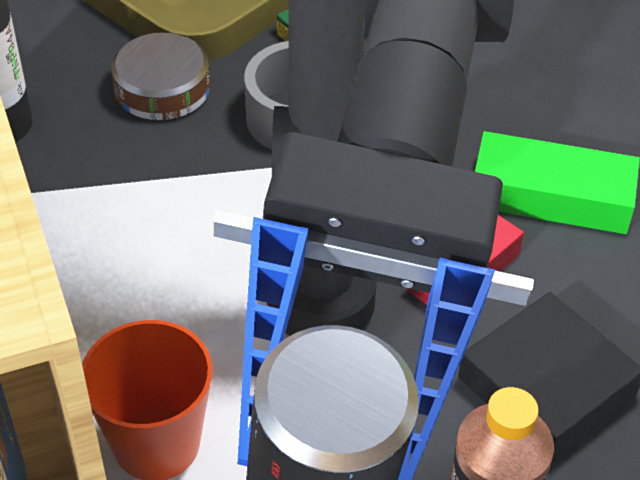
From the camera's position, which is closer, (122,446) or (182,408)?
(122,446)

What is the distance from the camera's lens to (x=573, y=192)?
1.040 m

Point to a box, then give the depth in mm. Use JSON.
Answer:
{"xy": [554, 368], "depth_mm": 926}

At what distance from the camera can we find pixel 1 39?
3.403ft

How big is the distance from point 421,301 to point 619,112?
28.5cm

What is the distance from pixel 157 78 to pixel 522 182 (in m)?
0.325

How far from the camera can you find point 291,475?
1.351 feet

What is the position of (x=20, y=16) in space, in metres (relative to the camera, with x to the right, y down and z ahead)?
(-0.283, -0.211, 1.226)

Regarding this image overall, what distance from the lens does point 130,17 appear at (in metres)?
1.197

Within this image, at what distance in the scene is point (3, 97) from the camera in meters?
1.075

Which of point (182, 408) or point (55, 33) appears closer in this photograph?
point (182, 408)

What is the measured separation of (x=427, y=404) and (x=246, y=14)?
2.466 feet

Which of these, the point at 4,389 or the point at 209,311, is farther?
the point at 209,311

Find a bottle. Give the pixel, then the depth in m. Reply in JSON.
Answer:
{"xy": [503, 440], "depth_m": 0.792}

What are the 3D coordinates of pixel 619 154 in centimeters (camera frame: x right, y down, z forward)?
(24.7, -7.0, 106.9)

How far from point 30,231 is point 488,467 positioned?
1.051ft

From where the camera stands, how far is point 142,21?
118.6cm

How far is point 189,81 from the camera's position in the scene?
3.664 ft

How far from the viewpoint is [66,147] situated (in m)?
1.112
